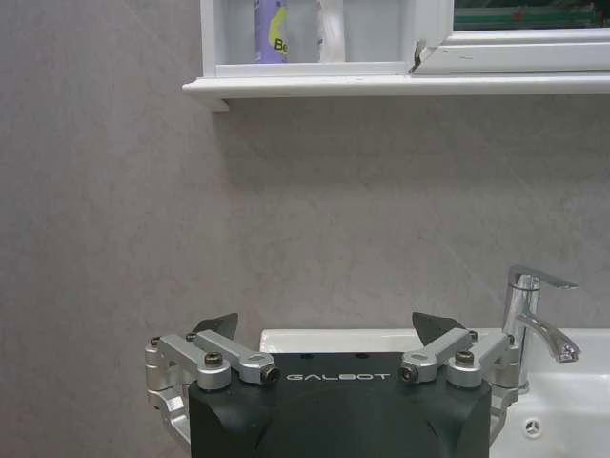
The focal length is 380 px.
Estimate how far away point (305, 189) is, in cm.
61.8
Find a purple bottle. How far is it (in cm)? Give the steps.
Location: (278, 52)
Edges: (256, 32), (285, 31)
Apparent size = √((285 - 256)² + (32 - 31)²) = 29 px
Physical size ≈ 3.9 cm
Distance = focal length · physical size / apparent size = 380 · 3.9 / 29 = 51.1 cm
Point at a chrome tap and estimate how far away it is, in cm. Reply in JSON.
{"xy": [521, 319], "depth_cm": 54.5}
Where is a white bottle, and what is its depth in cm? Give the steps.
Location: (331, 23)
Edges: (319, 31), (344, 30)
Apparent size = √((344 - 319)² + (31 - 30)²) = 25 px
Physical size ≈ 3.8 cm
Distance = focal length · physical size / apparent size = 380 · 3.8 / 25 = 57.8 cm
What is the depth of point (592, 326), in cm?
64.2
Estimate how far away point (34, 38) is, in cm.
60.7
